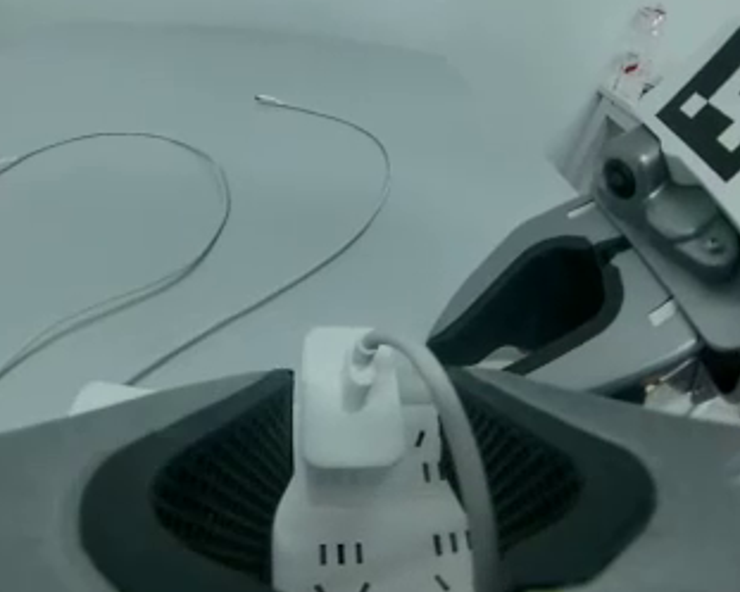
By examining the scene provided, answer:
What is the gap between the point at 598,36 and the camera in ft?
2.555

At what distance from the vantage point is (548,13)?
2.393 ft

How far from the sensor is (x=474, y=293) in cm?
17.5

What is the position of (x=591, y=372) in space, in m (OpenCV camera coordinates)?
(0.074, 0.029, 0.113)

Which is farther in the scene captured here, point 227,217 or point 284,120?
point 284,120

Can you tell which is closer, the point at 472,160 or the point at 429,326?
the point at 429,326

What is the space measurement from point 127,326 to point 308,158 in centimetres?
23.1

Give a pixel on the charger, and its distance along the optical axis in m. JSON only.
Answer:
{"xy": [346, 400], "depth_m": 0.116}

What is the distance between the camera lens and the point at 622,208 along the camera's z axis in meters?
0.127

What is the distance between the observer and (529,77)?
883 mm

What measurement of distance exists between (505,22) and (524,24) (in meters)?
0.060

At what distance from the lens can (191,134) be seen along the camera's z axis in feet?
1.089

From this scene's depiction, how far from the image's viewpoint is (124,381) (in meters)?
0.174

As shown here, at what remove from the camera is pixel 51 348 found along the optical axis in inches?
6.80

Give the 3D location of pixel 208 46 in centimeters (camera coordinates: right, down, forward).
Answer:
(-32.2, -46.8, 54.5)

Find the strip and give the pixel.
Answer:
[360, 578]

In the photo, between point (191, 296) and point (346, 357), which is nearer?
point (346, 357)

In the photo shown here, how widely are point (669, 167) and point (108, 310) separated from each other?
296 millimetres

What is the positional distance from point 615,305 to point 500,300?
0.195 ft
